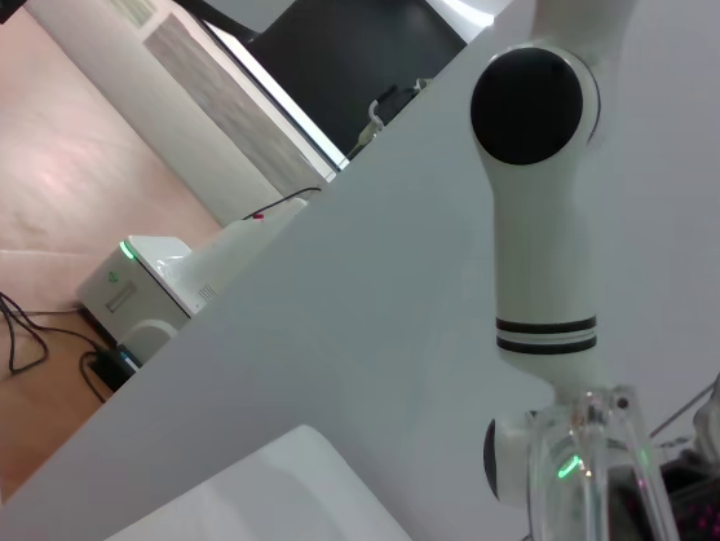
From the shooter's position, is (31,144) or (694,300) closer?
(694,300)

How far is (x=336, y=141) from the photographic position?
4.239 m

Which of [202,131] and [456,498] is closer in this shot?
[456,498]

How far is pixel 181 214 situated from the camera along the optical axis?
132.89 inches

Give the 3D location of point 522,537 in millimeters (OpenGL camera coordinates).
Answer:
(158, -258, -754)

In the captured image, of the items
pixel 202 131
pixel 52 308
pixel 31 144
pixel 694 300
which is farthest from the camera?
pixel 202 131

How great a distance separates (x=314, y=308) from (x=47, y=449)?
111.4 centimetres

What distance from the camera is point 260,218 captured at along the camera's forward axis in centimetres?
213.1

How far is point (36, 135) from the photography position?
108.90 inches

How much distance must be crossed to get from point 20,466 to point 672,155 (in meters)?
1.385

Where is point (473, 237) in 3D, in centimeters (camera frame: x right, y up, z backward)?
(11.1, 3.2, -75.8)

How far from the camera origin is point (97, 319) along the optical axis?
85.34 inches

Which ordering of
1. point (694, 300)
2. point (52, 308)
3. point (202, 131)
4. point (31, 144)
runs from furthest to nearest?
point (202, 131)
point (31, 144)
point (52, 308)
point (694, 300)

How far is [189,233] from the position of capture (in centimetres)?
328.4

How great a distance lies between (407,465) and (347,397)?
9.1 cm

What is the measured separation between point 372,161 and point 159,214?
2511mm

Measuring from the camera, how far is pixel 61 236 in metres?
2.405

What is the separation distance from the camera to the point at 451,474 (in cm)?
77.4

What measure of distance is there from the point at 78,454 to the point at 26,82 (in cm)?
248.6

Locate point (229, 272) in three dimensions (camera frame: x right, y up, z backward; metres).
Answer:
(-0.350, -0.005, -2.113)

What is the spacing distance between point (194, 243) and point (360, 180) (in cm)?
253.6

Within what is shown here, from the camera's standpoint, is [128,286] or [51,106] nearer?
[128,286]

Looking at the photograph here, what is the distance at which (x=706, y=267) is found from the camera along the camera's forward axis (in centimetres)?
70.2
